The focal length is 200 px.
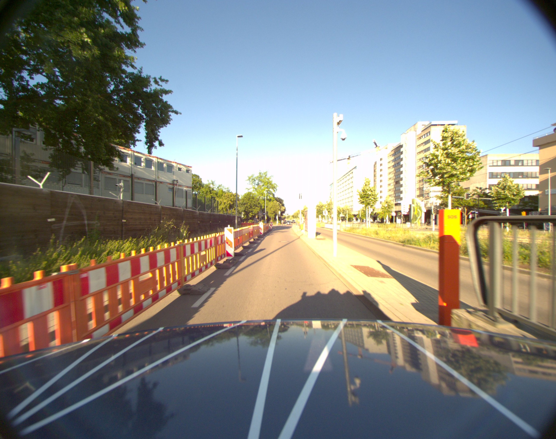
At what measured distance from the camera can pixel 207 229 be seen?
55.6ft

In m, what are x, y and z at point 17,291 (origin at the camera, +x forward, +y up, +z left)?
(3.83, -1.36, 5.13)

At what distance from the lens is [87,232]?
6472mm

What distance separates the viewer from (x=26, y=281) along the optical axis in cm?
406

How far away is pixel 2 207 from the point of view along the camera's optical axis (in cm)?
449

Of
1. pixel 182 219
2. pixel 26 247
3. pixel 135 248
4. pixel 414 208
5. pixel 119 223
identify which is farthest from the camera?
pixel 414 208

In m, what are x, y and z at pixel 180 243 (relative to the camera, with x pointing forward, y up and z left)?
(10.22, -1.12, 5.17)

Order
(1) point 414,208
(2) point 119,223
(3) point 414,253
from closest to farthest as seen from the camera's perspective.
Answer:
(2) point 119,223
(3) point 414,253
(1) point 414,208

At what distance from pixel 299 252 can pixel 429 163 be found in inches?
325

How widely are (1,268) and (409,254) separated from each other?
1305 cm

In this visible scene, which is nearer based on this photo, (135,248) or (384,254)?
(135,248)

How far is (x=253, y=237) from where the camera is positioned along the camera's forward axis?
49.3 ft

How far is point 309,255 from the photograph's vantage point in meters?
8.78

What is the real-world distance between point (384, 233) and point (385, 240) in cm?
340

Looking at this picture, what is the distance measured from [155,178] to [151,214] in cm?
1572

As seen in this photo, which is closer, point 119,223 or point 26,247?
point 26,247

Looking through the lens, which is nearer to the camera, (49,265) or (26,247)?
(49,265)

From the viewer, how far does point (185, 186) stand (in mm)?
25858

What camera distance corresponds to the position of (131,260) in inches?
262

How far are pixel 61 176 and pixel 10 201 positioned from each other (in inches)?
495

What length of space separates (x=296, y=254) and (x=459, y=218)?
7698 cm

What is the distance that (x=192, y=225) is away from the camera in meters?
14.0

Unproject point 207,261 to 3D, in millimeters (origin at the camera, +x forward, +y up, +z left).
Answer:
(5677, -1157, 2082)
